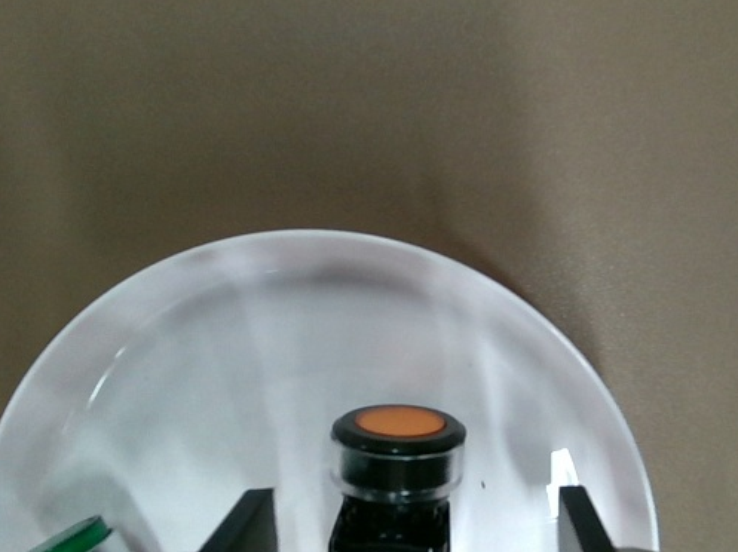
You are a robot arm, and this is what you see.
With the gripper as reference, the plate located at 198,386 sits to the left.
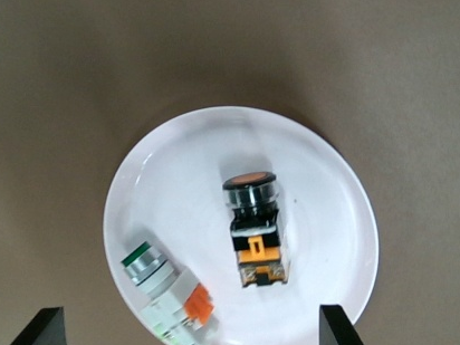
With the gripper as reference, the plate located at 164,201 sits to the left.
